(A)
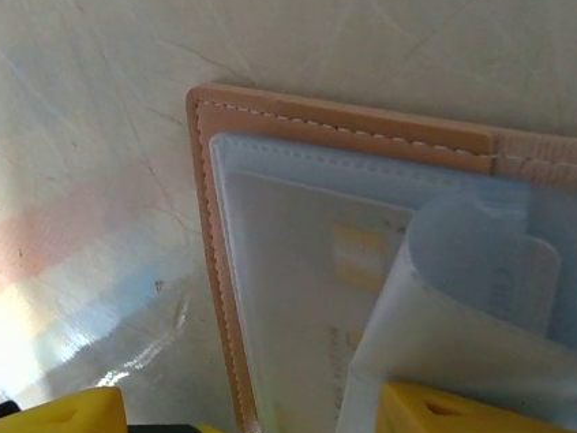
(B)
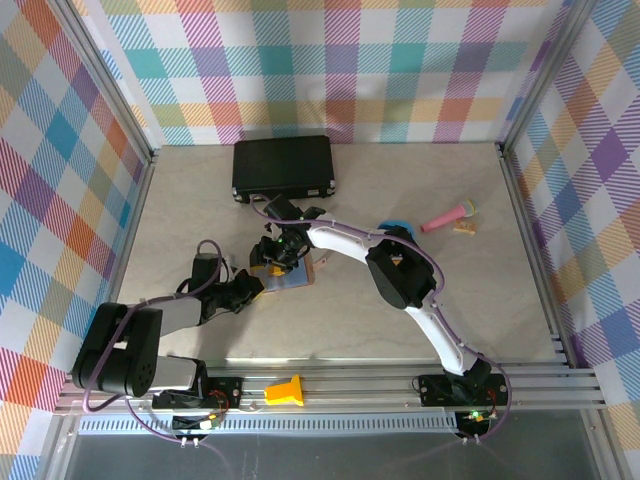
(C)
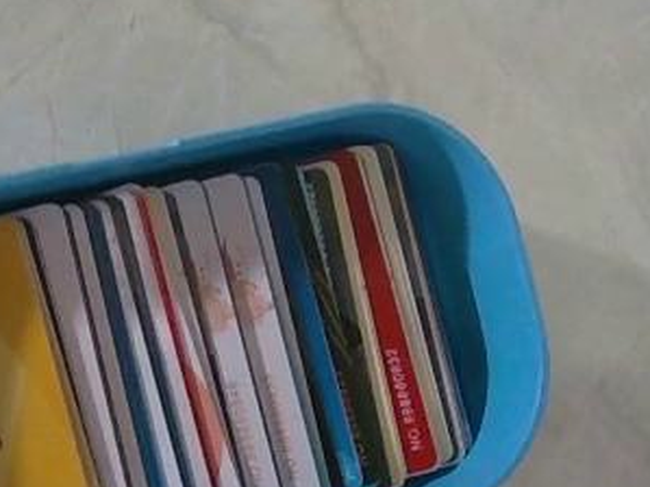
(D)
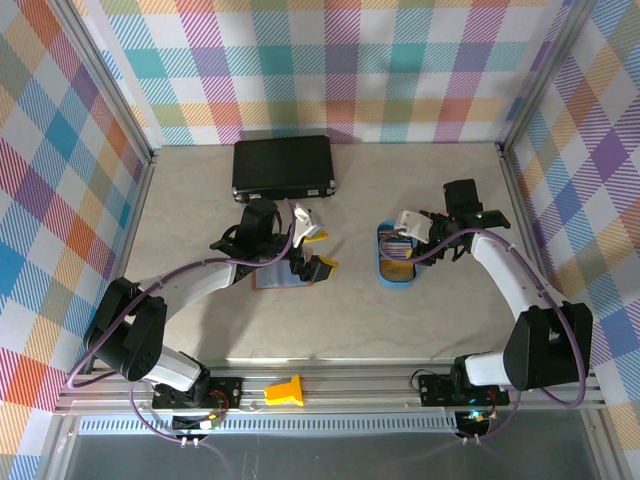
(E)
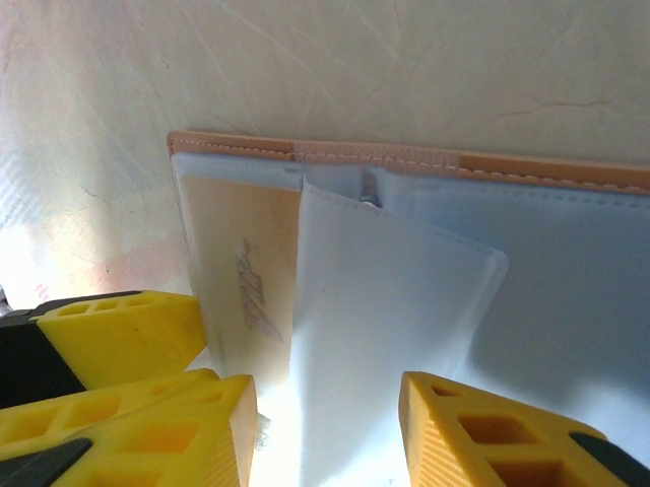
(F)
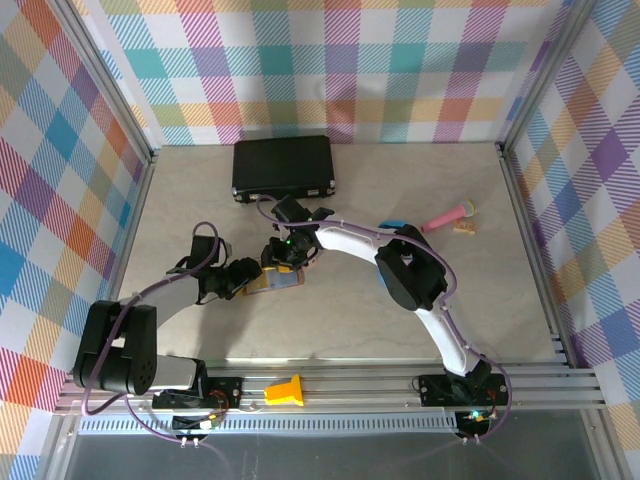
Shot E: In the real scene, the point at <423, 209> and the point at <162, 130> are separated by 10.4 cm, point to point.
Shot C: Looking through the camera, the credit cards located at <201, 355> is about 20.2 cm away.
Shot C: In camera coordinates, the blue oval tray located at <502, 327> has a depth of 23.2 cm.
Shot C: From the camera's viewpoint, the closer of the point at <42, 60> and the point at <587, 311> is the point at <42, 60>.
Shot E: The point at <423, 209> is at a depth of 8.7 cm.
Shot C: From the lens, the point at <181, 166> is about 20.5 cm away.
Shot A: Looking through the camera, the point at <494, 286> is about 7.8 cm away.
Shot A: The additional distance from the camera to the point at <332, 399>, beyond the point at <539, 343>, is 3.7 cm.
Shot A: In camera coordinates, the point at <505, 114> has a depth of 7.3 cm.
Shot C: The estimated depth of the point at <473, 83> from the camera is 27.8 cm.
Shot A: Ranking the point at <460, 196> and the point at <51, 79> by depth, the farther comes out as the point at <51, 79>.
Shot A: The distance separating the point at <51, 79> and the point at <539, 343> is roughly 12.5 cm.
